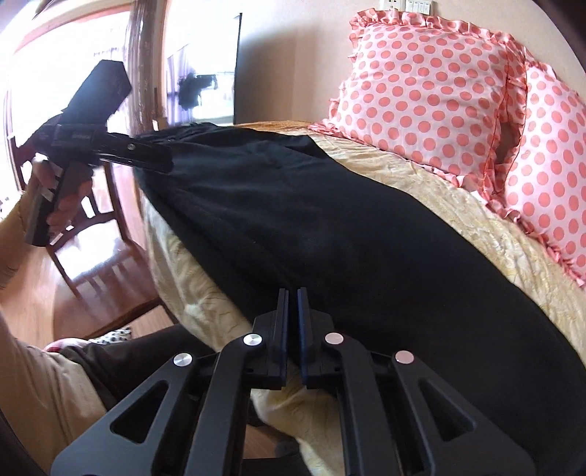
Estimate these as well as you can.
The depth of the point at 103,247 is 26.7 in.
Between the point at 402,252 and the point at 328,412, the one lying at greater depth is the point at 402,252.
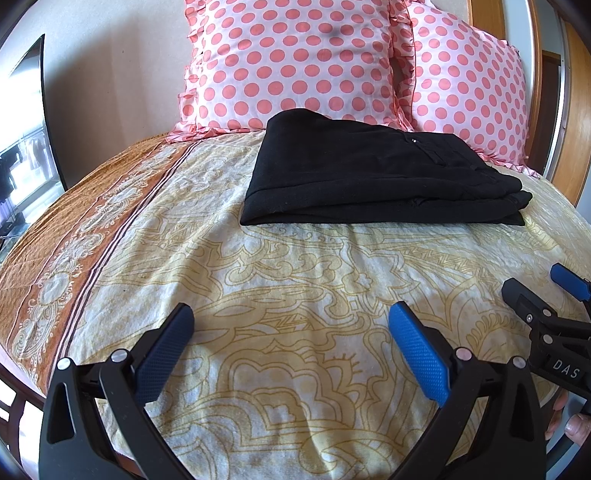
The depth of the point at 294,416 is 2.9 in.
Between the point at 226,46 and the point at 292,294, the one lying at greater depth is the point at 226,46.
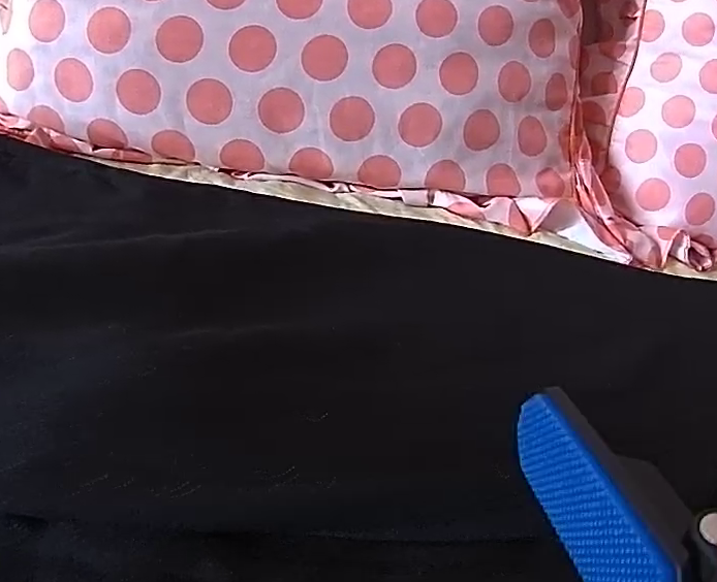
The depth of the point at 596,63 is 19.4 in.
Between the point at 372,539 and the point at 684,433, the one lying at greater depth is the point at 684,433.
